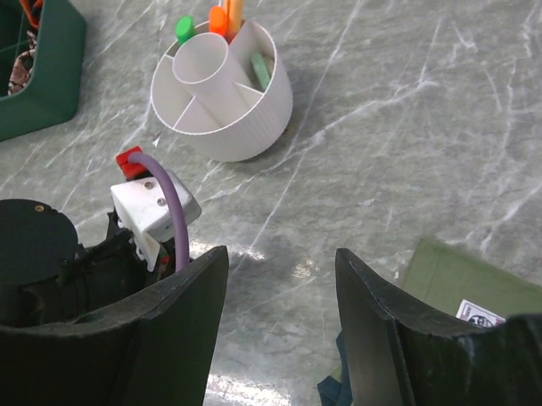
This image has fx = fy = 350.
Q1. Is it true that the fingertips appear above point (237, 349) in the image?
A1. Yes.

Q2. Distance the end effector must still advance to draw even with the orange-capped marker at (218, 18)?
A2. 30.2 cm.

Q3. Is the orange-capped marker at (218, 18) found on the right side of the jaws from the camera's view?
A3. No.

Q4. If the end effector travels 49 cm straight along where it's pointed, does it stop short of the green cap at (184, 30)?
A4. No.

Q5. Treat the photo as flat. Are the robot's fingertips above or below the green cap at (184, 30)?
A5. Below.

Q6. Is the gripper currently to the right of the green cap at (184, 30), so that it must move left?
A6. Yes.

